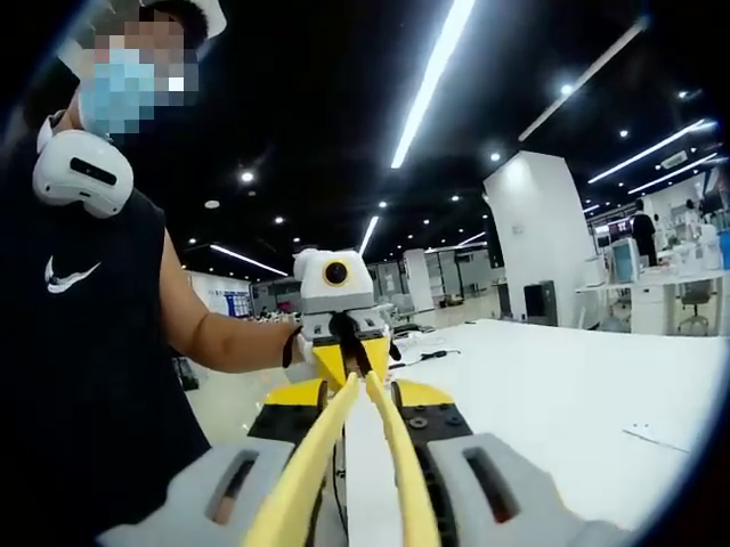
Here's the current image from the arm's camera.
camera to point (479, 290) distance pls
4.97 meters
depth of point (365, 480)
0.37 meters
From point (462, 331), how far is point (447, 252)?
4.11 meters
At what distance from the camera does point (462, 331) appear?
1.60 meters
